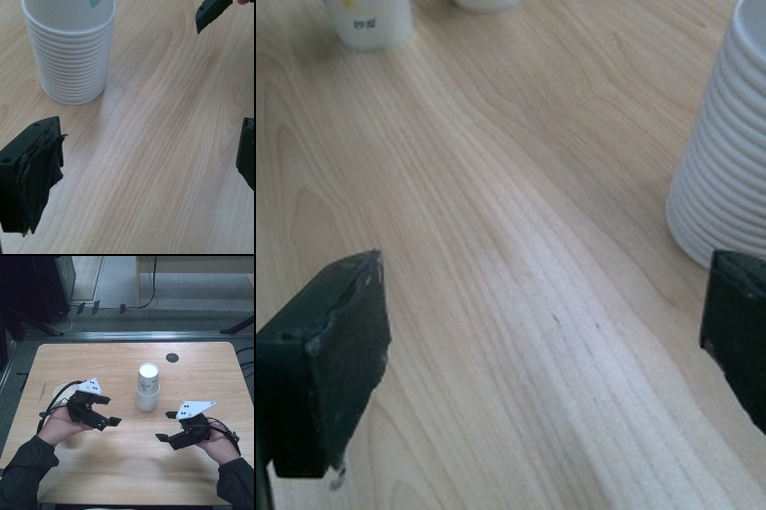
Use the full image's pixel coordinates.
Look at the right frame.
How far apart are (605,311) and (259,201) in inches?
7.31

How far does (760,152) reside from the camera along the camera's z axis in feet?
0.50

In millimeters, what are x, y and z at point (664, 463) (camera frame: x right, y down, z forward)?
(54, 73, 161)

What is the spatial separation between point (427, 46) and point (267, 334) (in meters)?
0.30

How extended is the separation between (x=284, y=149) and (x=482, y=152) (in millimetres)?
114

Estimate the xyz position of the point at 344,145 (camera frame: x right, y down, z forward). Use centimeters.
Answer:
(-9.5, -6.3, 26.2)

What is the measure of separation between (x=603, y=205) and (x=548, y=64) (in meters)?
0.12

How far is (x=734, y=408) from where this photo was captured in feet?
0.56

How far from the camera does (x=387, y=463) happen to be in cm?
16.5

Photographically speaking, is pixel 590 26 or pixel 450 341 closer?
pixel 450 341

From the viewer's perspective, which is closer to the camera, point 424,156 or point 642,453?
point 642,453

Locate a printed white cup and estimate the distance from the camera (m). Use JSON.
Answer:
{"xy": [367, 22], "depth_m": 0.307}

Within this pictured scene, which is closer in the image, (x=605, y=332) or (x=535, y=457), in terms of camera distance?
(x=535, y=457)

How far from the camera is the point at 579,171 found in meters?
0.24

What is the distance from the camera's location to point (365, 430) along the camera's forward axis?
0.17 metres

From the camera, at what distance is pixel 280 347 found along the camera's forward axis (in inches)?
2.51

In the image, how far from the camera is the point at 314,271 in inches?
8.42

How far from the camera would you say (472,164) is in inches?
9.81
